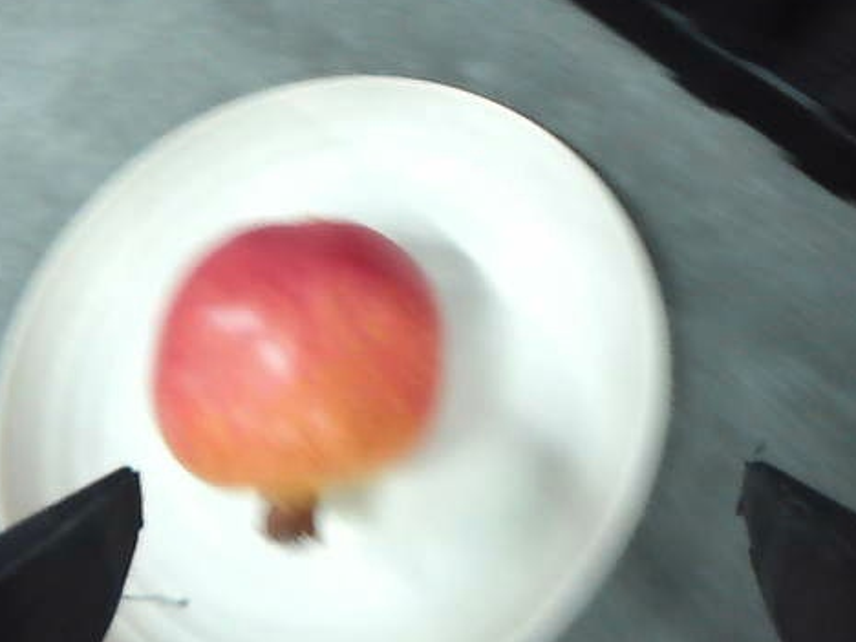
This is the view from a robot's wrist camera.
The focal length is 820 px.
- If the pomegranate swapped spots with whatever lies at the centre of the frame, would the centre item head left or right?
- left
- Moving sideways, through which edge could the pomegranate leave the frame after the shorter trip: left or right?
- left
